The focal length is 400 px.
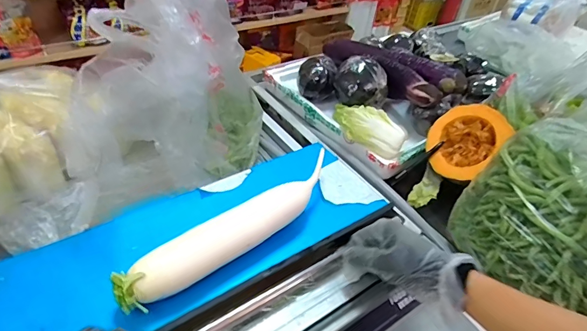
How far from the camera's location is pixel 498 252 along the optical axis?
0.603m

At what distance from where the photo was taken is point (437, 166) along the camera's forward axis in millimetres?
838

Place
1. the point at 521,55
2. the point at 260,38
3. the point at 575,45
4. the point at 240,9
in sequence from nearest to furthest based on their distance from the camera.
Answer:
the point at 521,55
the point at 575,45
the point at 240,9
the point at 260,38

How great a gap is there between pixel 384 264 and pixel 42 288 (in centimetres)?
36.9

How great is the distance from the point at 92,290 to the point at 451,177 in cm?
66.2

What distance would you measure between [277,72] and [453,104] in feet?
1.524

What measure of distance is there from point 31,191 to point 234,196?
384 millimetres

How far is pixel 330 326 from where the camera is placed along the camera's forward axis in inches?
17.76

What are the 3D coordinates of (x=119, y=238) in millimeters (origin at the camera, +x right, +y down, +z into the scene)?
(-218, 91, 498)

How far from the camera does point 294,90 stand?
1.004 m

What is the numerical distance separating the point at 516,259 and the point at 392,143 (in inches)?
13.21

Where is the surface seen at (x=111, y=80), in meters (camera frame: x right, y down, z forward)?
(-0.253, -0.119, 0.553)

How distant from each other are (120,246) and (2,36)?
62.77 inches

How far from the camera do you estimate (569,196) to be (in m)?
0.562

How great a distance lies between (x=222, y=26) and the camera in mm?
740

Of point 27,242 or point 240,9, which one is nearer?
point 27,242

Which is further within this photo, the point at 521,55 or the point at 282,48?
the point at 282,48

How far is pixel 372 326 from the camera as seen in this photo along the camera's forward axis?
49.6 centimetres

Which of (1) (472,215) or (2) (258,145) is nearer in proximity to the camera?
(1) (472,215)

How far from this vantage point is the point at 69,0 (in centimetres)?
184.8

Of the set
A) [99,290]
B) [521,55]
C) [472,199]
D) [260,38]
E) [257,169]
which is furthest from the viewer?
[260,38]

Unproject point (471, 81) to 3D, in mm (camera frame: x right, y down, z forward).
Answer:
(508, -239, 1133)

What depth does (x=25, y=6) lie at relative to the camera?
159.3 centimetres
